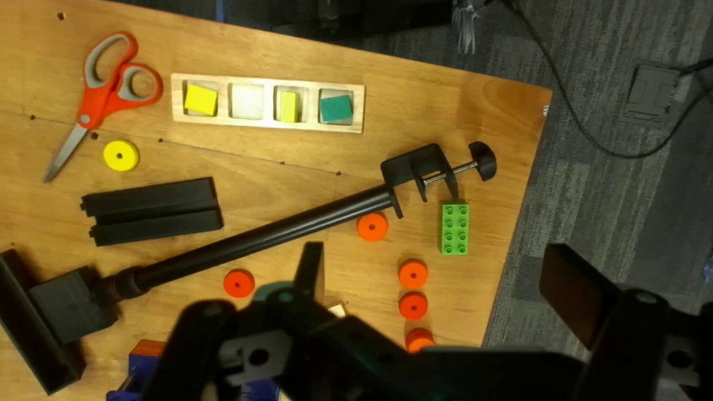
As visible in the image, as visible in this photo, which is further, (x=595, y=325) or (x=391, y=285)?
(x=391, y=285)

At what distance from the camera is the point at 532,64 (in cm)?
131.0

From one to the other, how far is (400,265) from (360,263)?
0.051 m

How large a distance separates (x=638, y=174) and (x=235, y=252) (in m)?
1.447

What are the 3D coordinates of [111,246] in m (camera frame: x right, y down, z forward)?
(-0.307, 0.054, 0.508)

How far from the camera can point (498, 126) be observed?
1.570 ft

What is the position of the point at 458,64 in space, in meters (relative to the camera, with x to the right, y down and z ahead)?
(0.318, -0.438, 1.297)

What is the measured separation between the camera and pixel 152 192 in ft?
1.583

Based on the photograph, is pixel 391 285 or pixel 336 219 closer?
pixel 336 219

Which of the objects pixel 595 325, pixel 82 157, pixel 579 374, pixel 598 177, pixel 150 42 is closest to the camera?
pixel 579 374

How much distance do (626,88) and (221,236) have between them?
139.3 cm

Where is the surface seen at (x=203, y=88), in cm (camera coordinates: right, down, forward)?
(-17.1, -12.6, 45.3)

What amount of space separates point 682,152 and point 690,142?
42mm

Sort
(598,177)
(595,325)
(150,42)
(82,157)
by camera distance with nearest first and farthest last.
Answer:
1. (595,325)
2. (150,42)
3. (82,157)
4. (598,177)

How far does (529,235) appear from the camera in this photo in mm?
1445

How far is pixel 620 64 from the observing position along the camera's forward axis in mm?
1315

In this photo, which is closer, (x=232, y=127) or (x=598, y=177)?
(x=232, y=127)

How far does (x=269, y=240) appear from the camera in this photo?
0.466 m

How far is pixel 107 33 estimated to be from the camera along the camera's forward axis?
45.2 cm

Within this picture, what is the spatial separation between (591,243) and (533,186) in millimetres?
311

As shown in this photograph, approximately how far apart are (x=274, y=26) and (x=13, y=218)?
0.888 m

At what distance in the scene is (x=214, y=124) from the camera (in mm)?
473

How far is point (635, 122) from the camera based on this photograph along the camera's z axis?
1.359m
